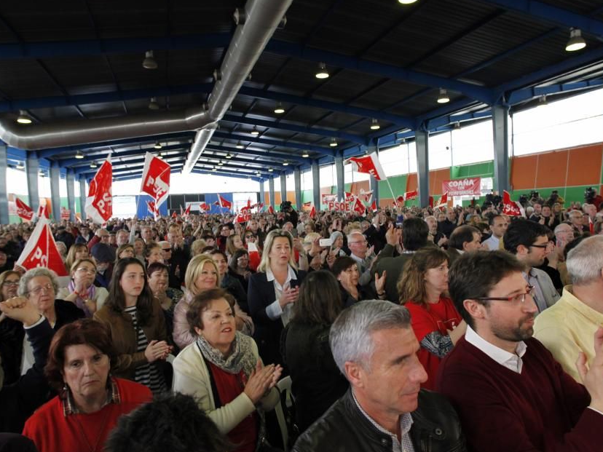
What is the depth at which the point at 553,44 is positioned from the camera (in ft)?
42.0

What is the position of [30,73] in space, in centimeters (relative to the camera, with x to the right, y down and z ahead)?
(-841, -476, 1327)

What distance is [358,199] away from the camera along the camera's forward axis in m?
16.9

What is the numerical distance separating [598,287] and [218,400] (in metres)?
2.20

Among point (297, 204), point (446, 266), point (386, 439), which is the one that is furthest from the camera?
point (297, 204)

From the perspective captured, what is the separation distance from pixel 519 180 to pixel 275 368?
76.1 feet

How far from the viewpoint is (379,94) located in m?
19.1

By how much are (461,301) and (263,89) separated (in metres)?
18.9

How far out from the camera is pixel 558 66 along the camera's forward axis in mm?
14267

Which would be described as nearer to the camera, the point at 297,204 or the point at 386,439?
the point at 386,439

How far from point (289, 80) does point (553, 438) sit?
58.5ft

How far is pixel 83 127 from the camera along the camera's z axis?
17.7m

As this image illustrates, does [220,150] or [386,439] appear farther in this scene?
[220,150]

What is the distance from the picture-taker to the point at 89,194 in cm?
856

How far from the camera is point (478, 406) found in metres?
1.72

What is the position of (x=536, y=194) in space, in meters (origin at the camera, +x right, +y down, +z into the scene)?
(8.75, -1.17, 15.94)

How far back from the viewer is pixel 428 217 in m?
9.55

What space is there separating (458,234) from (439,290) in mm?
2269

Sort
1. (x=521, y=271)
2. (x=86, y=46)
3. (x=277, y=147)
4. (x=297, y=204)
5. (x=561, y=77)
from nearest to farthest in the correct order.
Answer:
(x=521, y=271) < (x=86, y=46) < (x=561, y=77) < (x=277, y=147) < (x=297, y=204)

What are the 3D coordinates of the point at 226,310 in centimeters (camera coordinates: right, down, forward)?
(-48, 54, 275)

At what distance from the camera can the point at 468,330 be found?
6.69 ft

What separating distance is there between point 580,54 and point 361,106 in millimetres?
9716

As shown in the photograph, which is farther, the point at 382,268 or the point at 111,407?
the point at 382,268
